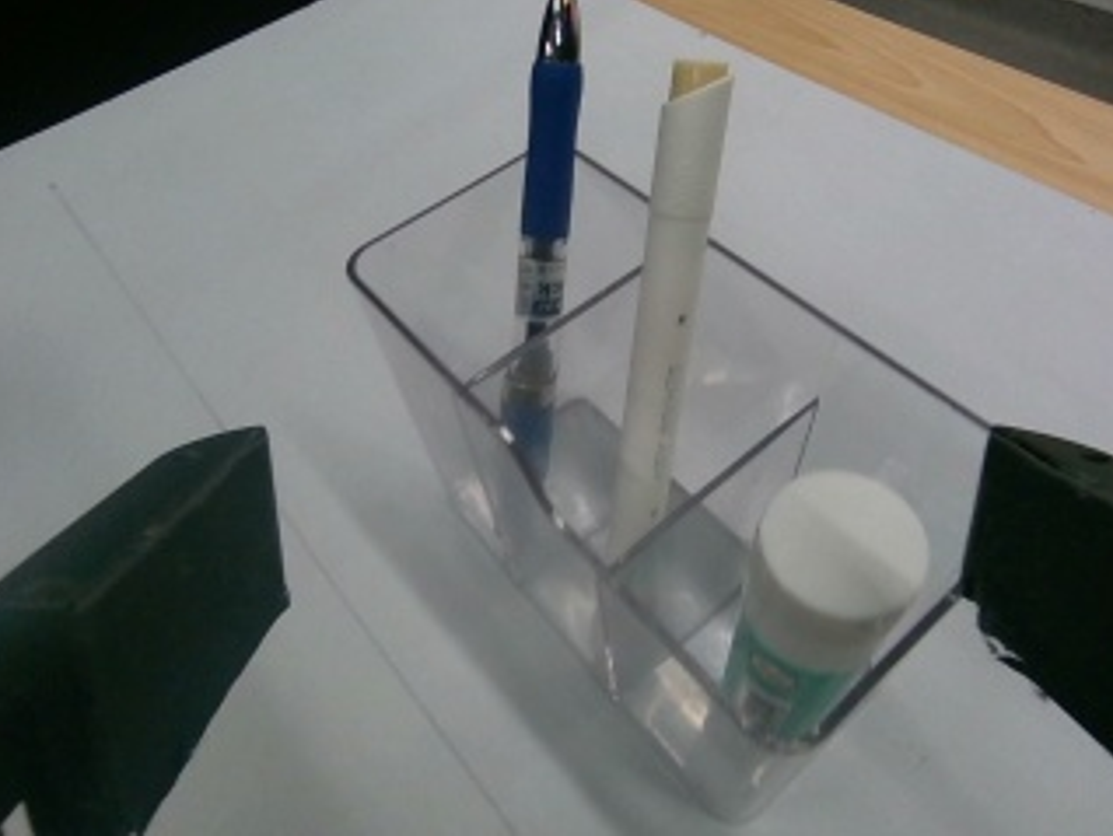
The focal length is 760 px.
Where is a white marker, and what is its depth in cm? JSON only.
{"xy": [673, 274], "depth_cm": 15.2}
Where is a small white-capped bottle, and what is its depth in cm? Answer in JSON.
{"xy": [827, 582], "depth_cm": 11.4}
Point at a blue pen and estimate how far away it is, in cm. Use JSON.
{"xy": [547, 155], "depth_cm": 14.7}
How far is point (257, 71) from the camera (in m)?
0.408
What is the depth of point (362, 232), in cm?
32.4
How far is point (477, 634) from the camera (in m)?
0.217
